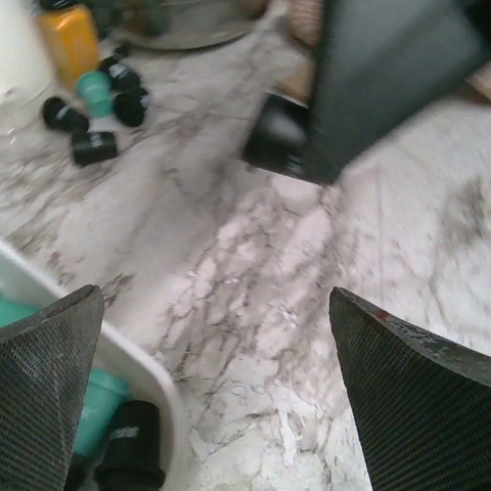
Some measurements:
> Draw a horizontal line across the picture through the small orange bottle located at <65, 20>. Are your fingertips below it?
Yes.
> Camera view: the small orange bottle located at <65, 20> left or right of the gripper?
Going by the photo, left.
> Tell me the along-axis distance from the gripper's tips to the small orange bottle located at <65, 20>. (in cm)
Something like 34.5 centimeters.
